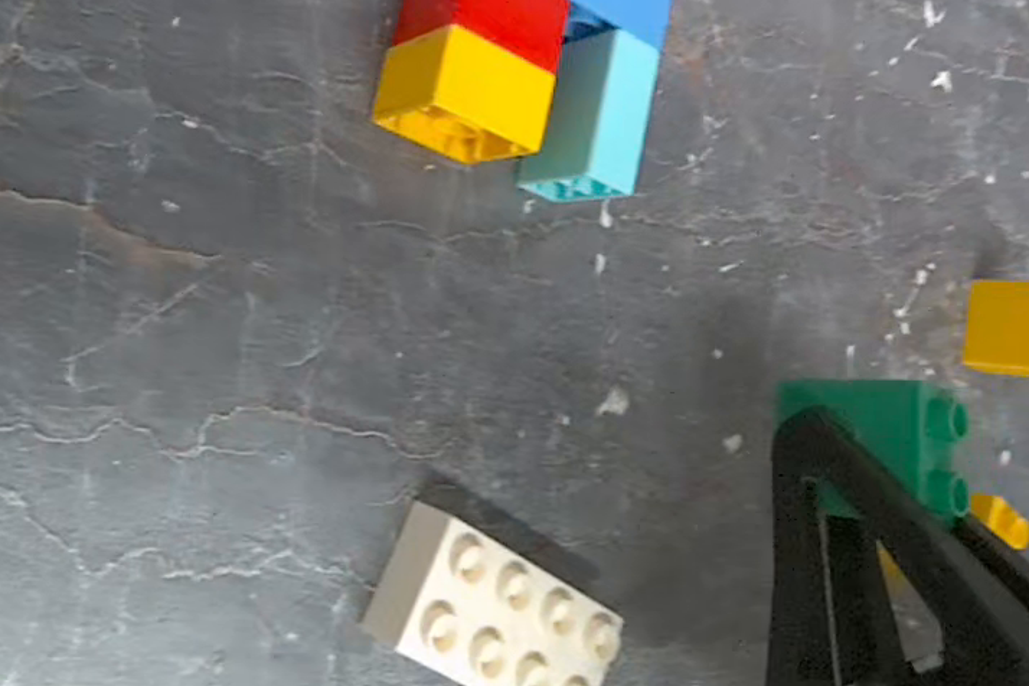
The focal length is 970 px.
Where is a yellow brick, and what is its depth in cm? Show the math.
Pixel: (463, 100)
Opposite edges: (386, 60), (544, 131)
Size in pixels = sqrt((544 - 386)^2 + (131 - 60)^2) = 173 px
Physical size ≈ 4.2 cm
Distance from the camera = focal length * physical size / size in pixels = 970 * 4.2 / 173 = 23.5 cm
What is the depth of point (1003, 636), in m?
0.183
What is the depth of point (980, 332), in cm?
36.7
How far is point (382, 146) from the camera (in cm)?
25.0
